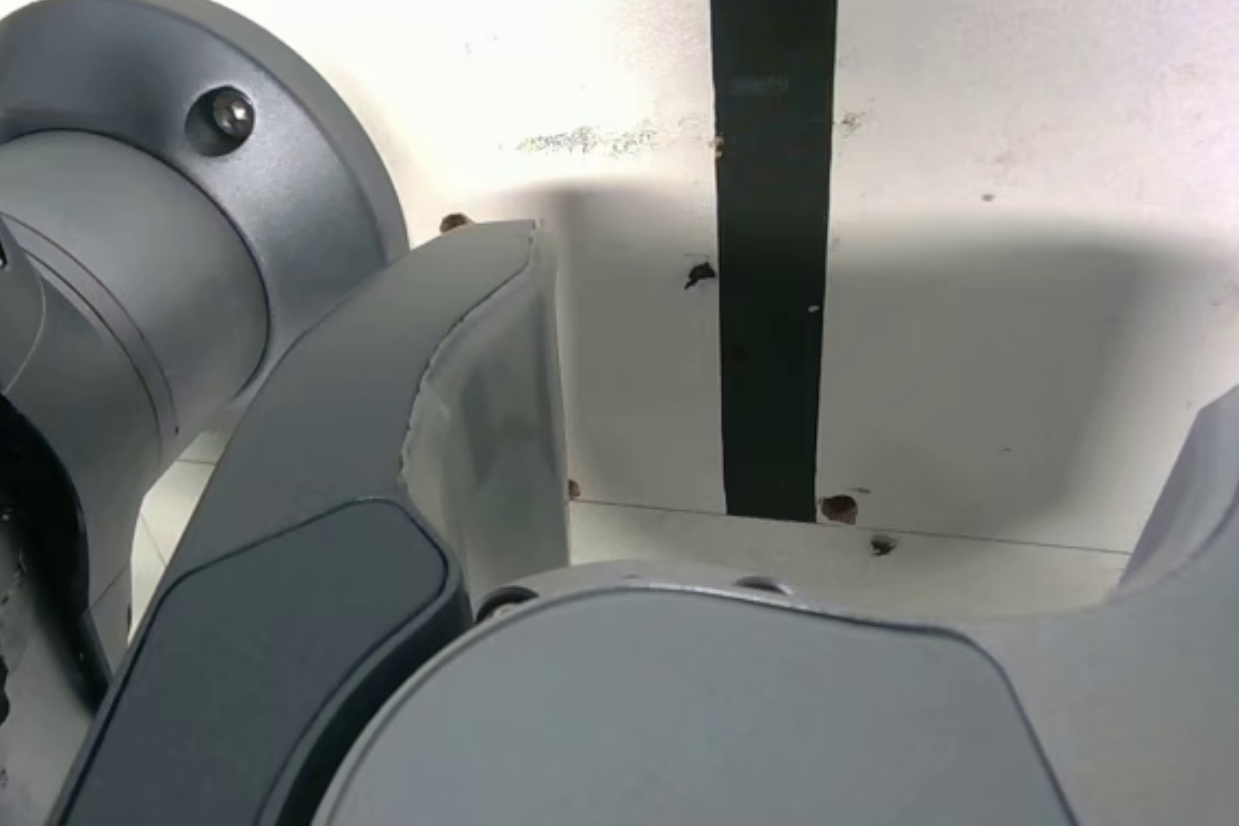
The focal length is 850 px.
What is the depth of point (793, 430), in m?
0.181
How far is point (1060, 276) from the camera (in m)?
0.150
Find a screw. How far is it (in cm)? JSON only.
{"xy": [232, 113], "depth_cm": 15.8}
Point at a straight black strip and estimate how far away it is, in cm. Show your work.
Pixel: (776, 155)
Edges: (715, 153), (830, 153)
Apparent span = 830 - 715 = 115 px
Physical span: about 2.0 cm
Distance = focal length * physical span / apparent span = 850 * 2.0 / 115 = 14.8 cm
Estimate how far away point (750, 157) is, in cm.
15.2
